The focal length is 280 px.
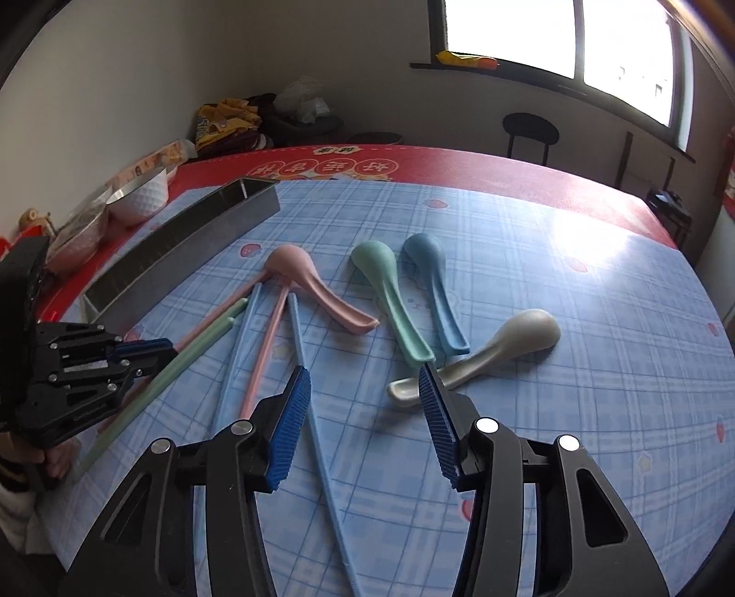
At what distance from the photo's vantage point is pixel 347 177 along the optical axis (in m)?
0.41

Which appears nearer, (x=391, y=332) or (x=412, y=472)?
(x=412, y=472)

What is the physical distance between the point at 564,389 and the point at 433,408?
0.423 feet

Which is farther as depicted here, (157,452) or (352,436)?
(352,436)

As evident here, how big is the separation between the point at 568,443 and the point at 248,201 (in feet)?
1.12

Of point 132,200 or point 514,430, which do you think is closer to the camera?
point 514,430

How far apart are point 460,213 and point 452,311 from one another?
162 mm

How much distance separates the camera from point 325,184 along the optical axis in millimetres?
388

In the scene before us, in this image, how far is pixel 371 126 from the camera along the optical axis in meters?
1.09

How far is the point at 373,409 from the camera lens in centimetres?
16.2

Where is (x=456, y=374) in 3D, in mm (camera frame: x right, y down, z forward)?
(59, 43, 166)

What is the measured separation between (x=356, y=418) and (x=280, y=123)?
1.08m

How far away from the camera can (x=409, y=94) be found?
94.3 cm

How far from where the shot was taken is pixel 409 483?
0.13 meters

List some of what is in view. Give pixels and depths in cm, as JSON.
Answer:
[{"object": "silver spoon", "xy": [506, 349], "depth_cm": 16.8}, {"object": "blue chopstick", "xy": [321, 462], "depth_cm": 13.7}]

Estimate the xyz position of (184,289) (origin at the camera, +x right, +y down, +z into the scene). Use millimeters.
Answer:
(-186, -17, 256)

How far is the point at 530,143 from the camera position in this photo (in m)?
0.90

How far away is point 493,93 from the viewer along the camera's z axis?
82.8 cm
